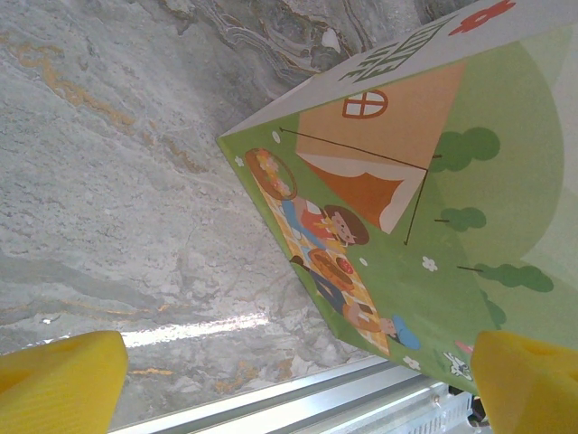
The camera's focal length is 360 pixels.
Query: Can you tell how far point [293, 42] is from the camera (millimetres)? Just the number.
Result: 281
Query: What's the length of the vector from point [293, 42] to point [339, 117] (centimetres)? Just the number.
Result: 16.5
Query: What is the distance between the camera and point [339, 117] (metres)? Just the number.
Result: 0.149
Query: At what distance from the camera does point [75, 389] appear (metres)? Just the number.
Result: 0.074
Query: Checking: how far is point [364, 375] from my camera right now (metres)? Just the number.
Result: 0.358
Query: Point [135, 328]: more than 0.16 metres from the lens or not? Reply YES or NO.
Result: YES
